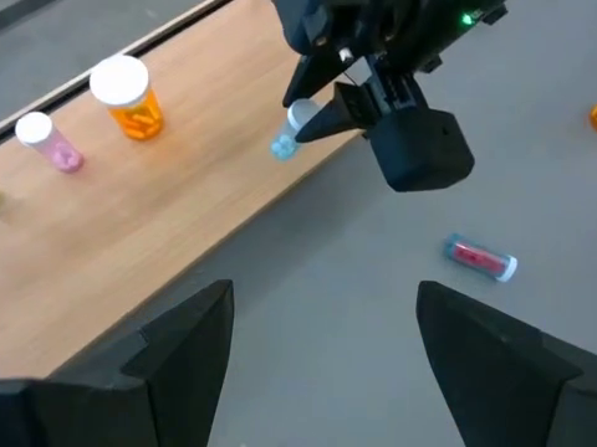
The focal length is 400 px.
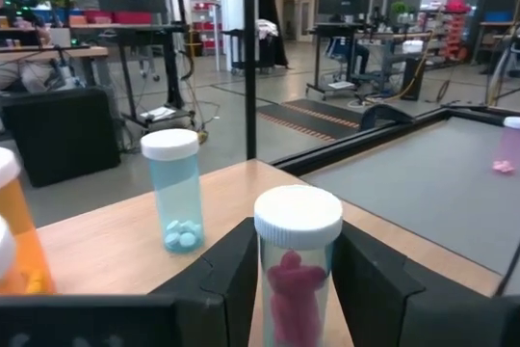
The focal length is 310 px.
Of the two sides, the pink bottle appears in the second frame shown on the right.
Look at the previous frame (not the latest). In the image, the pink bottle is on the left.
